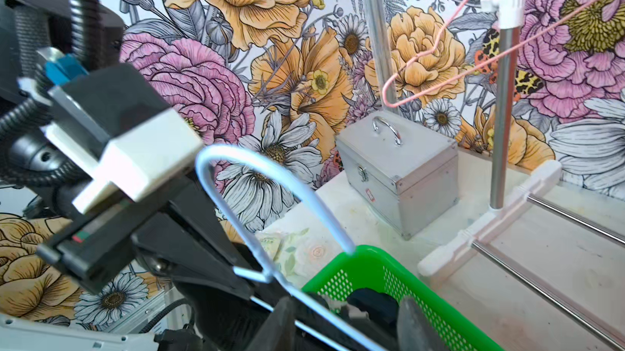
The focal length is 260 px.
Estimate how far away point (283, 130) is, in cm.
69.3
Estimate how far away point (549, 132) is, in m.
0.554
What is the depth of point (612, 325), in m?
0.362
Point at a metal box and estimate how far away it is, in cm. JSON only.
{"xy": [399, 159], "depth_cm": 50.5}
